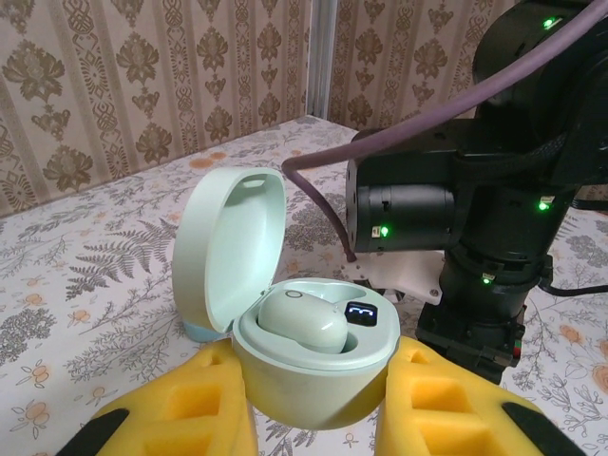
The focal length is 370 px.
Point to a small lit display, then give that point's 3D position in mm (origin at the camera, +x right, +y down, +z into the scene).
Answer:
(361, 314), at (14, 22, 96)

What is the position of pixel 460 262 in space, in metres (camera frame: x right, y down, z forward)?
(0.099, 0.022, 0.238)

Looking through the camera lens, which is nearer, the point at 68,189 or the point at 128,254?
the point at 128,254

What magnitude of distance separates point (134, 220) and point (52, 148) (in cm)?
17.2

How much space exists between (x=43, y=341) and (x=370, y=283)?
29.5 centimetres

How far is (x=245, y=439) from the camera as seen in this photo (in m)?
0.060

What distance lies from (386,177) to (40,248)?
43.0 centimetres

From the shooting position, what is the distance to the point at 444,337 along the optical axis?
0.245m

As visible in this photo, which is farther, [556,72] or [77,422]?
[77,422]

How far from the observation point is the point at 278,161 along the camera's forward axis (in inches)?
26.04

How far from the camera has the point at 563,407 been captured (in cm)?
30.9

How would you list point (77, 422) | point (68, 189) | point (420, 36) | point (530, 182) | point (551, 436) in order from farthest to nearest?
point (420, 36) → point (68, 189) → point (77, 422) → point (530, 182) → point (551, 436)

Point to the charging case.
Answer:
(313,366)

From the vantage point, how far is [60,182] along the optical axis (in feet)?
1.795

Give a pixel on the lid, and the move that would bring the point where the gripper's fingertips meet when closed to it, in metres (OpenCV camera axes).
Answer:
[228,247], offset (-0.023, -0.029, 0.004)

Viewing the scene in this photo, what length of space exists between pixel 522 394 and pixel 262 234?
1.041 ft

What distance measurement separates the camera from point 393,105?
80.0 cm

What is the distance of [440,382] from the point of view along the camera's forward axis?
0.231 ft

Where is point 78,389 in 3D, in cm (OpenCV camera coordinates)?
(-18.5, 13.0, 29.5)

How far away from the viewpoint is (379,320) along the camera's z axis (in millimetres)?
92
